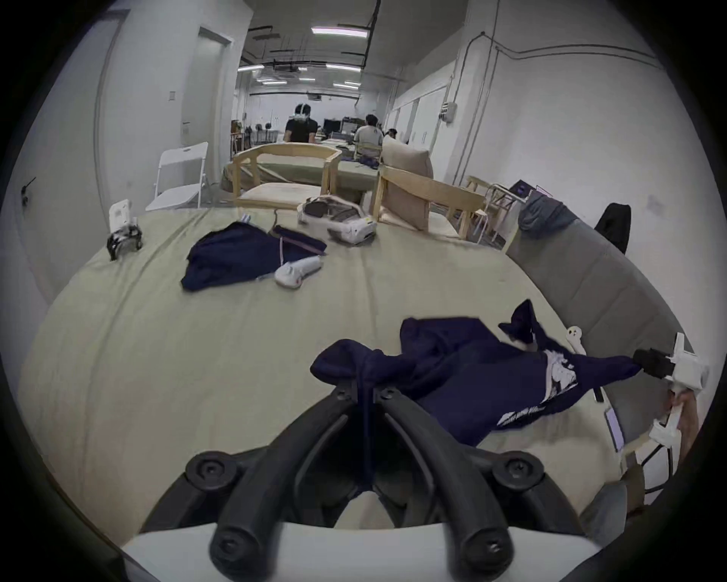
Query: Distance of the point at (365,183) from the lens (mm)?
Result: around 1709 mm
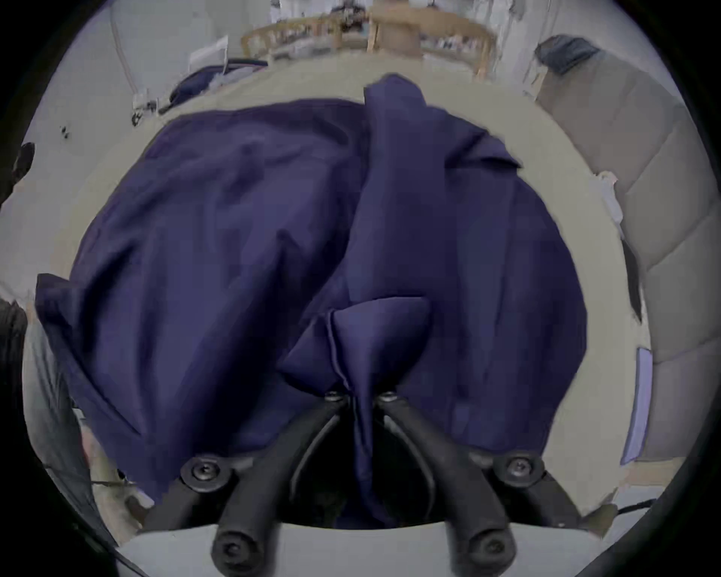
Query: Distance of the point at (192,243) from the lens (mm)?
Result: around 115 mm
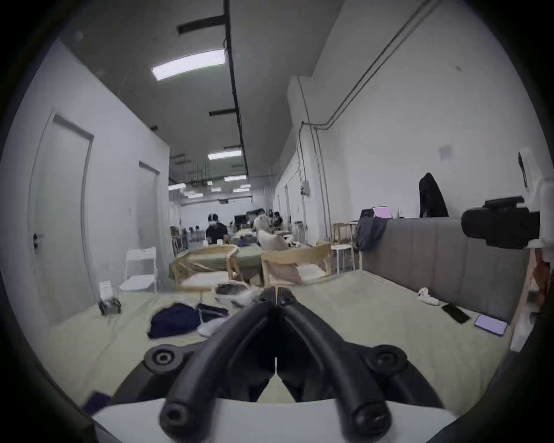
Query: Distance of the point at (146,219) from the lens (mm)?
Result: around 2478 mm
